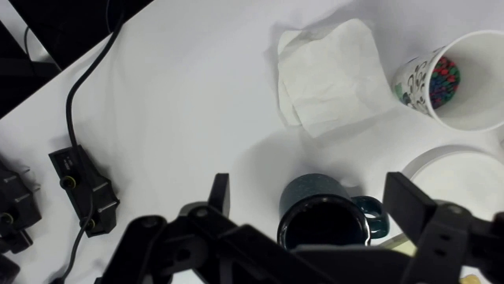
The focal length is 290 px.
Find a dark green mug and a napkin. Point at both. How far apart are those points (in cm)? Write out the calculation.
Dark green mug: at (307, 189), depth ≈ 33.8 cm
Napkin: at (334, 75), depth ≈ 36.1 cm
Difference across the image ≈ 14.4 cm
Depth difference = 36.1 − 33.8 = 2.3 cm
Straight-line distance = √(difference across the image² + depth difference²) = √(14.4² + 2.3²) = 14.6 cm
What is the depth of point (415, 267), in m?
0.077
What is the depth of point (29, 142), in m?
0.418
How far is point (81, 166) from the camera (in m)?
0.376
